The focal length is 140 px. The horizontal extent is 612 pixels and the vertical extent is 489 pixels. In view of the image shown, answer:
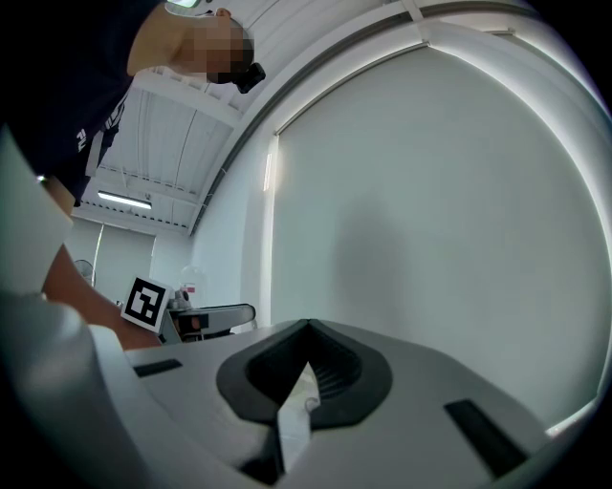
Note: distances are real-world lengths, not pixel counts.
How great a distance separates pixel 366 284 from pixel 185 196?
10.942 feet

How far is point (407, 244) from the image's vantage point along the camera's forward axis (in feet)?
1.298

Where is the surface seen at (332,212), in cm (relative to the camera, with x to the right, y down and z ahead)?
(10.7, -15.0, 61.8)

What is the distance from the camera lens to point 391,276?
411 millimetres

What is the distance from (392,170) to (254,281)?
0.851m

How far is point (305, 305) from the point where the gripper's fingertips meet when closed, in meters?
0.542

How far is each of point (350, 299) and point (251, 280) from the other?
1.799 feet

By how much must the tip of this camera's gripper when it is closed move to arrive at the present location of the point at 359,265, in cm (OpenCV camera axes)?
(18.8, 1.5, 38.4)

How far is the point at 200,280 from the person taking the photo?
1403 mm

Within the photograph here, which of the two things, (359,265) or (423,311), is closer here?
(423,311)

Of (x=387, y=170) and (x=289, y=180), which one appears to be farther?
(x=289, y=180)

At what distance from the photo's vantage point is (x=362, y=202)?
526 mm

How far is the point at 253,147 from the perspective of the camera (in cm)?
114.9

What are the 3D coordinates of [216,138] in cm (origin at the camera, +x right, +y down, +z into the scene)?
(-117.7, -139.6, 142.5)

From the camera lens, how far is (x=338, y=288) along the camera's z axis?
1.717 ft

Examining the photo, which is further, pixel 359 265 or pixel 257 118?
pixel 257 118

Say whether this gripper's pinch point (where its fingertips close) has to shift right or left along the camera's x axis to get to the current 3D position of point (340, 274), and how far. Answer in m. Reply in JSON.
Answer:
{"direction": "right", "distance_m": 0.132}

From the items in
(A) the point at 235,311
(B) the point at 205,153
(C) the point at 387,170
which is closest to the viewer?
(A) the point at 235,311

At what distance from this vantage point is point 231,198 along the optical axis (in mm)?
1203

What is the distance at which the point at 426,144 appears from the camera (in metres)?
0.378

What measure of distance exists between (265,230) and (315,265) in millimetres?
466

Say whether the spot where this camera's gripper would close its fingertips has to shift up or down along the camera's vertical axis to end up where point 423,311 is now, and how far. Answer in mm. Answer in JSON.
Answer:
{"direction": "down", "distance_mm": 132}

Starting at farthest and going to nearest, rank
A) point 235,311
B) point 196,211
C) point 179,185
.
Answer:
point 196,211 → point 179,185 → point 235,311

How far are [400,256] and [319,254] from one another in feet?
1.039

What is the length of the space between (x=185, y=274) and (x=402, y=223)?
1.947 m

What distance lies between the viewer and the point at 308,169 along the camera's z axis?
0.792 m

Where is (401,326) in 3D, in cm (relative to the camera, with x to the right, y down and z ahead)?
(27.8, 23.7, 35.5)
